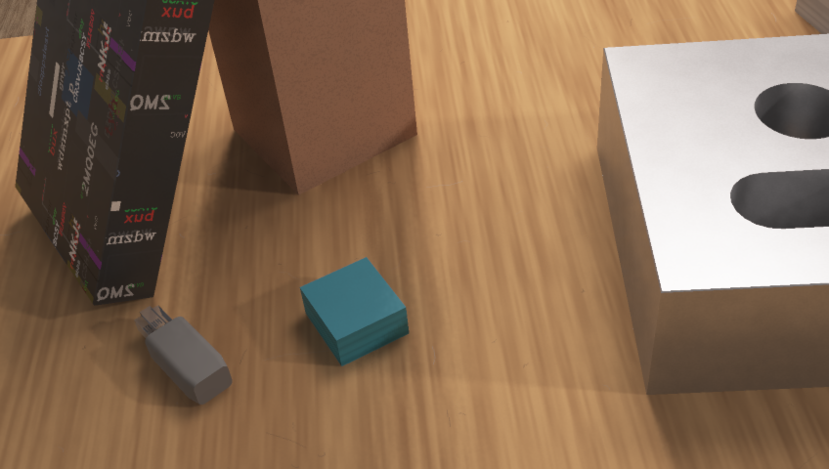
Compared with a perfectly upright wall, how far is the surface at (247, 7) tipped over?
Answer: 0°.
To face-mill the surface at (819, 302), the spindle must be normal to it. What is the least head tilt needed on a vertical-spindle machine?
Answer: 90°.
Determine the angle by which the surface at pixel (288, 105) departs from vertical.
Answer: 0°.
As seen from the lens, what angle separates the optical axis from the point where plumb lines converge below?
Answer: 46°.
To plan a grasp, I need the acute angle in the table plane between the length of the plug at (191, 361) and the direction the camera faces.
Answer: 37°.
